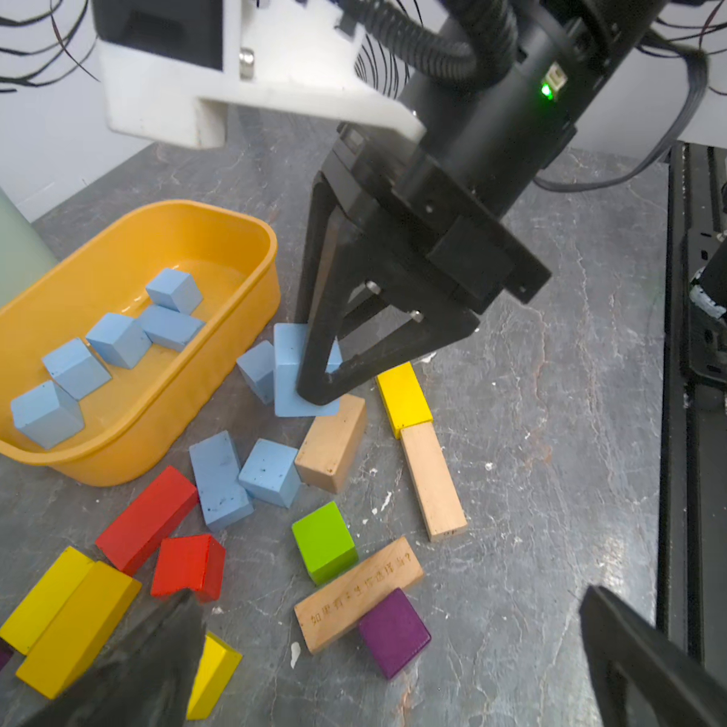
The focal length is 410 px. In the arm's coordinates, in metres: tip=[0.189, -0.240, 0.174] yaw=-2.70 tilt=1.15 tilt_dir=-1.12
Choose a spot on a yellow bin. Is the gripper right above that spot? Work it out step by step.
Yellow bin: pixel (0, 403)
Where the gripper would land: (396, 660)
Offset right in the picture ≈ -0.302 m
Offset up in the picture ≈ 0.153 m
Picture right, in the arm's axes = (cos(yaw), sin(yaw)) = (cos(-2.70), sin(-2.70)) = (-0.904, -0.427)
Picture up, in the arm's axes = (-sin(yaw), cos(yaw)) = (0.427, -0.904)
Move = offset right × picture right + offset up × picture up = -0.302 × (-0.904, -0.427) + 0.153 × (0.427, -0.904) = (0.338, -0.009) m
Target = tip + move = (0.189, -0.240) + (0.338, -0.009) = (0.527, -0.249) m
Distance to move = √(0.338² + (-0.009)²) = 0.338 m
Lined up (within 0.02 m)? 0.338 ≥ 0.02, so no
